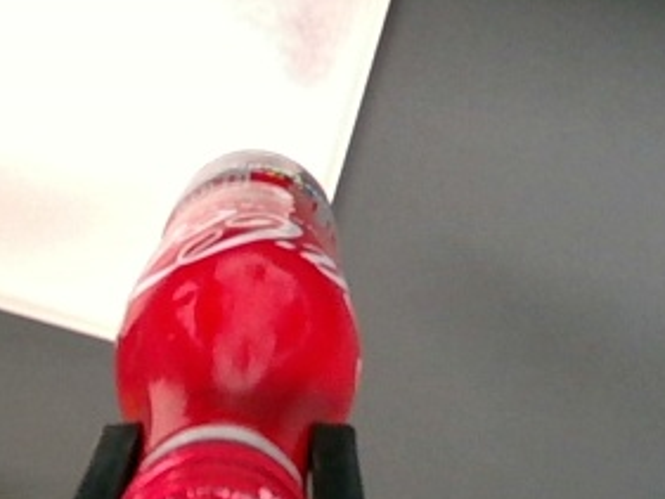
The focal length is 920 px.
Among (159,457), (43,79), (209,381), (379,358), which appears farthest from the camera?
(379,358)

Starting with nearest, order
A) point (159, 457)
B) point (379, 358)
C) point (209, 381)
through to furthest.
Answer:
point (159, 457), point (209, 381), point (379, 358)

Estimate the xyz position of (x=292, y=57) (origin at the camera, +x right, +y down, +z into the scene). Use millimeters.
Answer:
(-23, -110, 517)

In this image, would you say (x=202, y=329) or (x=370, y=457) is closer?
(x=202, y=329)

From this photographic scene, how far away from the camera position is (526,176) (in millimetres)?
540

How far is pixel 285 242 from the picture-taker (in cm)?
19.1

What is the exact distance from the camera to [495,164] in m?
0.537

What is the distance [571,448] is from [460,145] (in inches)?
7.77

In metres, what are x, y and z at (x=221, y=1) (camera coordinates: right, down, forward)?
(-0.064, -0.142, 0.509)

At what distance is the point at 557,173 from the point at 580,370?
12.0 centimetres

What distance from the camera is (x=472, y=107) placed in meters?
0.530

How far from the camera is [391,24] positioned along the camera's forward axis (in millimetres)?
518

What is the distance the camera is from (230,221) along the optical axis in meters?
0.199

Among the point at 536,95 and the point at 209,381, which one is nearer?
the point at 209,381

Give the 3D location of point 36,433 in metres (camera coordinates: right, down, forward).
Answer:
(-0.182, 0.113, 0.561)

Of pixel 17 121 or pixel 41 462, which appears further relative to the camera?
pixel 41 462

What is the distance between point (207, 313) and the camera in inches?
6.64

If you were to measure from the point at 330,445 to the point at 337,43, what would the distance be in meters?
0.402

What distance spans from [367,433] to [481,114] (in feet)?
0.669

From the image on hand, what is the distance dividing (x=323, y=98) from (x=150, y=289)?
356 millimetres

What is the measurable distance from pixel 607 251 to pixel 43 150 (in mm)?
337

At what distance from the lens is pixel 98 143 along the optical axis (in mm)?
524

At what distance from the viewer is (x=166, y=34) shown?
0.512 metres
